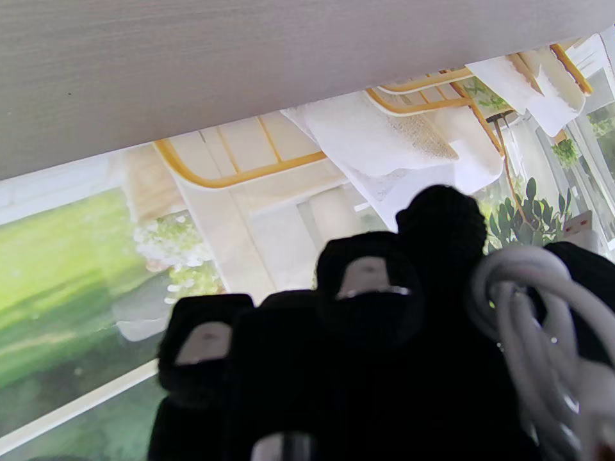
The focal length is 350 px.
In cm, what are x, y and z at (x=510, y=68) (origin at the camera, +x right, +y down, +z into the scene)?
(38.2, -30.5, 60.9)

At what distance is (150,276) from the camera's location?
36.2cm

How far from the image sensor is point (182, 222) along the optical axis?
1.249 ft

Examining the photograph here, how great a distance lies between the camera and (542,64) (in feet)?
2.167

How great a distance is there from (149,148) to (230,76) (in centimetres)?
13.7

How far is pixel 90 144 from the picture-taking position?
12.89 inches

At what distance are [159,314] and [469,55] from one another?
0.523 m

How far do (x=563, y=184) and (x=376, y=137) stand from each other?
0.453 meters

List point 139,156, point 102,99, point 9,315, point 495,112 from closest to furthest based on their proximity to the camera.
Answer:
1. point 102,99
2. point 9,315
3. point 139,156
4. point 495,112

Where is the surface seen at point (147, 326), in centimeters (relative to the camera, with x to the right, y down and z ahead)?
(-14.8, 9.1, 35.2)

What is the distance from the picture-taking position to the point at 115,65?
0.770ft

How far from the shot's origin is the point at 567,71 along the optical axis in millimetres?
698

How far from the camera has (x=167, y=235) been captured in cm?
37.4

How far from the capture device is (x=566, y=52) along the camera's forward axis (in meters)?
0.732

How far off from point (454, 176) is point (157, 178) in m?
0.400

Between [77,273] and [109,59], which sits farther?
[77,273]

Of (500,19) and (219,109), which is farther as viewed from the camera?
(500,19)

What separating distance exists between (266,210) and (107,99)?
0.608 ft

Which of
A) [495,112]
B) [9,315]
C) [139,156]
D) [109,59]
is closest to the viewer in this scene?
[109,59]

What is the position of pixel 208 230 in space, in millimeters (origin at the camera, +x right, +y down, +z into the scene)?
(-102, -1, 387)

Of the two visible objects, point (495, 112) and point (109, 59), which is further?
point (495, 112)

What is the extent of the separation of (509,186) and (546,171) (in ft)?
0.401

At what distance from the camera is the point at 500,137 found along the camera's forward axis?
1.890 feet
